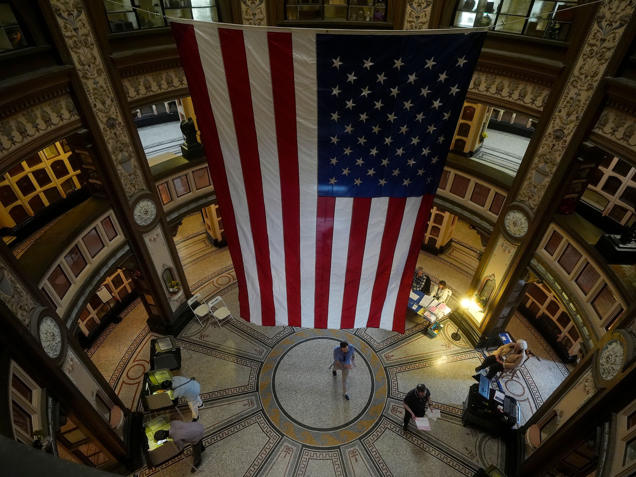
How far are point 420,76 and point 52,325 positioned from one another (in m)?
6.83

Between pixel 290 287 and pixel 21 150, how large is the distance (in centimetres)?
461

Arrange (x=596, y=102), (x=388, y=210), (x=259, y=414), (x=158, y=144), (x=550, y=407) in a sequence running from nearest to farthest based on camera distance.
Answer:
(x=388, y=210) → (x=596, y=102) → (x=550, y=407) → (x=259, y=414) → (x=158, y=144)

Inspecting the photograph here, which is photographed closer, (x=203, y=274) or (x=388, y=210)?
(x=388, y=210)

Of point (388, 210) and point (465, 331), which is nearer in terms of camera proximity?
point (388, 210)

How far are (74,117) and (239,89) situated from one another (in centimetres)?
406

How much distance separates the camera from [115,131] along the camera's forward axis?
7.22m

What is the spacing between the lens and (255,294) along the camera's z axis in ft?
19.2

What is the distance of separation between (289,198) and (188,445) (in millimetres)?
6333

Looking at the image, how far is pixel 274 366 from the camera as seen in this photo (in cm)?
987

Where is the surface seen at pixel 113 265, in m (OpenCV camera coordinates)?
(-4.67, 0.62, 8.20)

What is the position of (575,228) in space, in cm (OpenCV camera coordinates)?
(504, -20, 702)

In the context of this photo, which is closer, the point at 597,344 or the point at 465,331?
the point at 597,344

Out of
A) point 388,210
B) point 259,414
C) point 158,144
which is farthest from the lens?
point 158,144

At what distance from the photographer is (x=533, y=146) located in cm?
726

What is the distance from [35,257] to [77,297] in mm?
1267

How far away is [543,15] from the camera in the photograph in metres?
5.95

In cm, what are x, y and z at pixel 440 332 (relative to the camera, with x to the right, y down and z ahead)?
(371, 285, 1088)

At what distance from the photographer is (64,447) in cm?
712

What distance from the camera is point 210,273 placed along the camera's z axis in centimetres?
1281

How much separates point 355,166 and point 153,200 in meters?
6.15

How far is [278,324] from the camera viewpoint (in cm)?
597

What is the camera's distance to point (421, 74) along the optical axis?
394 cm
